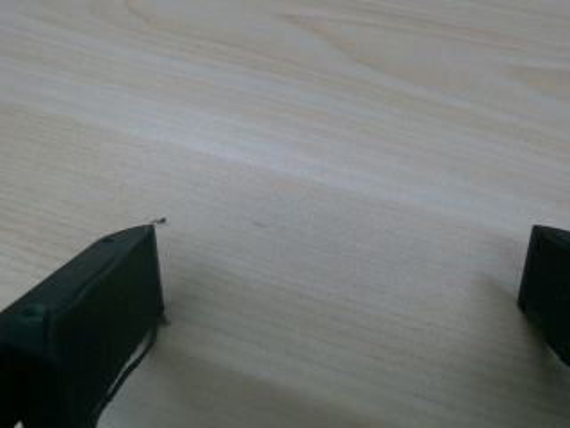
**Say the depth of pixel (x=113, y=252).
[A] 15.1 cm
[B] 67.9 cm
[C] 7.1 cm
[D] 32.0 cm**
[C] 7.1 cm

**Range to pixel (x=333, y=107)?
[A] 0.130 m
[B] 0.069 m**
[A] 0.130 m

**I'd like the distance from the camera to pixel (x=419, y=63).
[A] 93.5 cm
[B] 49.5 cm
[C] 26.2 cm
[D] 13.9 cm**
[D] 13.9 cm

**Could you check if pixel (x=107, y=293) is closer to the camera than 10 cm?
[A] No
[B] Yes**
[B] Yes

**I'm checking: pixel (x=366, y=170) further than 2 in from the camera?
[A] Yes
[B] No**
[A] Yes

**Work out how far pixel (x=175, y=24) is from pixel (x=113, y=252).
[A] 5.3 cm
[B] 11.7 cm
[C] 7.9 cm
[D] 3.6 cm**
[B] 11.7 cm

